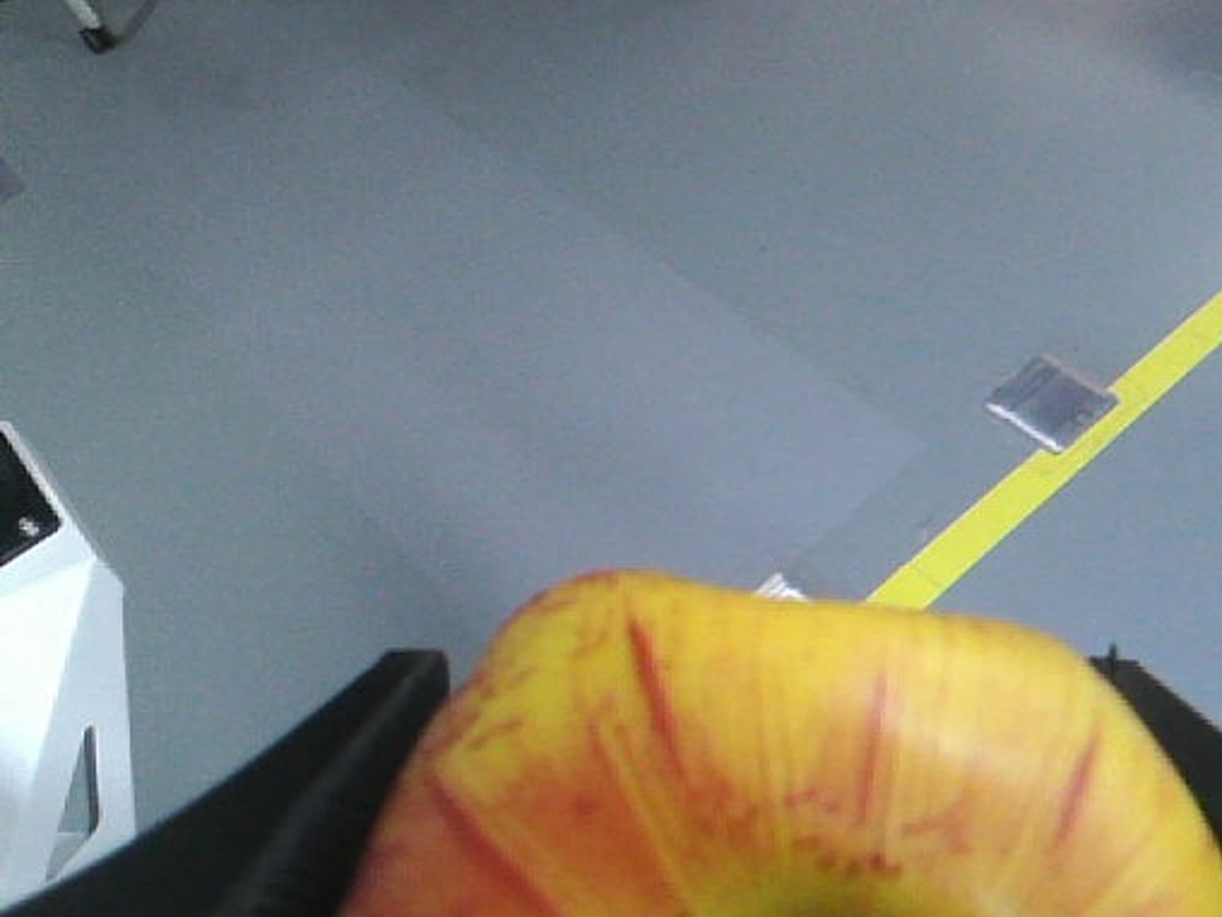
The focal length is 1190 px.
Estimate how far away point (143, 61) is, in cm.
227.3
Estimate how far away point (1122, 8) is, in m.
1.990
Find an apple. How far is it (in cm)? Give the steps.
Position in the image: (708, 824)
Edge pixels: (383, 815), (1199, 815)
Apparent size = 1199 - 383 = 816 px
Physical size ≈ 6.0 cm
Depth = focal length × physical size / apparent size = 1190 × 6.0 / 816 = 8.8 cm
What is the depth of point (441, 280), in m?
1.745
